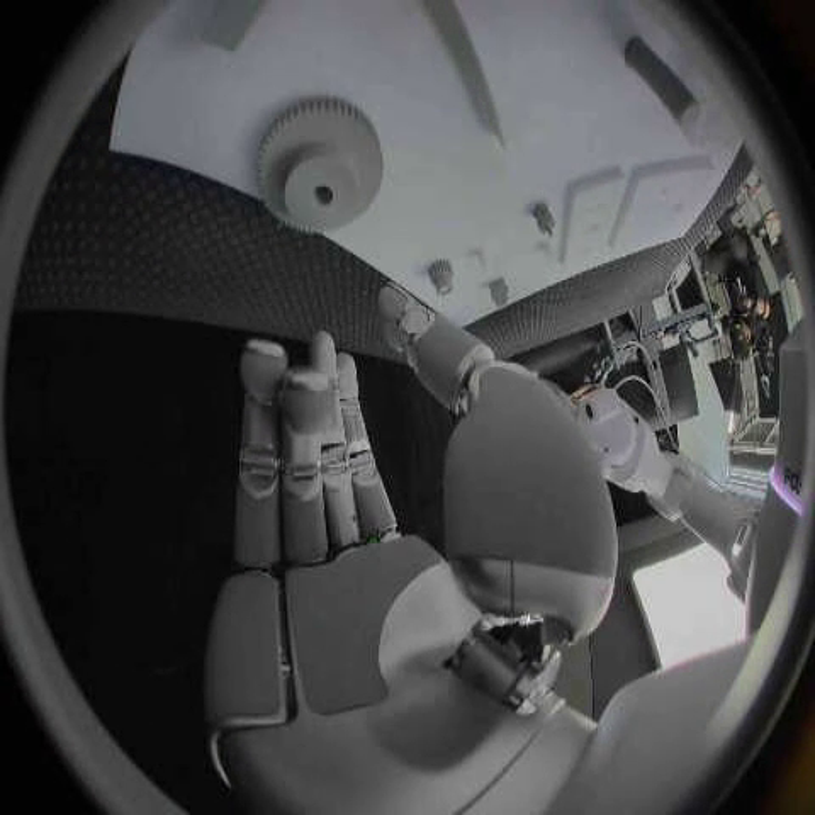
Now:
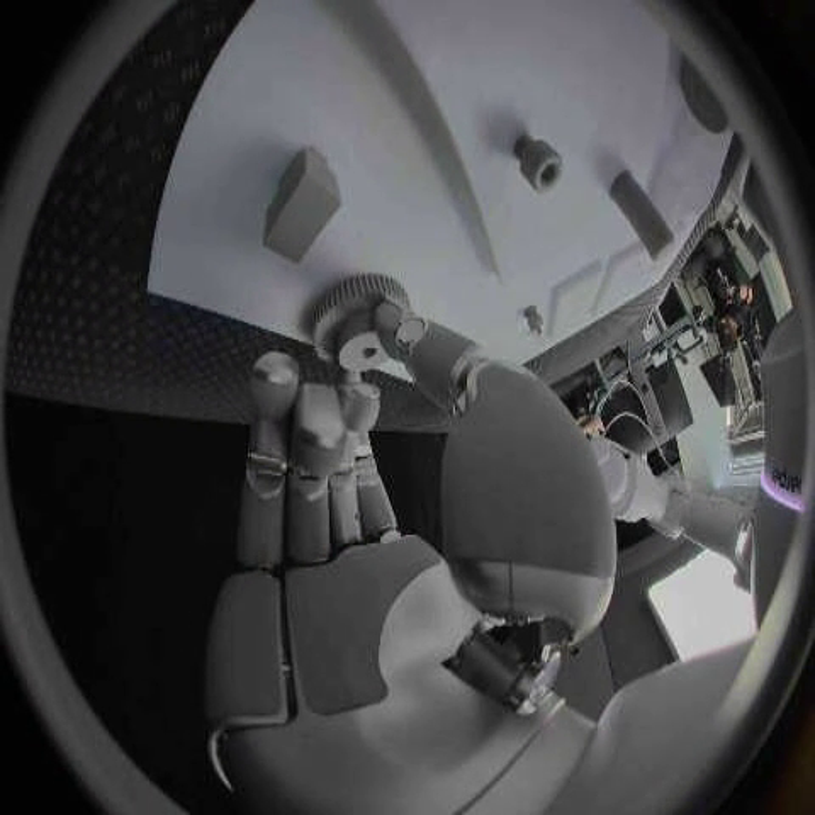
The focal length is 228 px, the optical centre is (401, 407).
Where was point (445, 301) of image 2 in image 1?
[436, 163]
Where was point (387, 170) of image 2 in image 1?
out of view
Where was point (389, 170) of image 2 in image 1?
out of view
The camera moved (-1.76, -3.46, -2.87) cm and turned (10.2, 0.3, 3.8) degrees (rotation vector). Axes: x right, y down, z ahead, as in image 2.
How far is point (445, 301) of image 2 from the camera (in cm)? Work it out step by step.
In image 1: (436, 163)
Lens distortion: too large to triangulate
Depth by eye ≈ 14.8 cm
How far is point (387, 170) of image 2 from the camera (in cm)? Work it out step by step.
In image 1: out of view, so can't triangulate
Depth by eye ≈ 6.8 cm
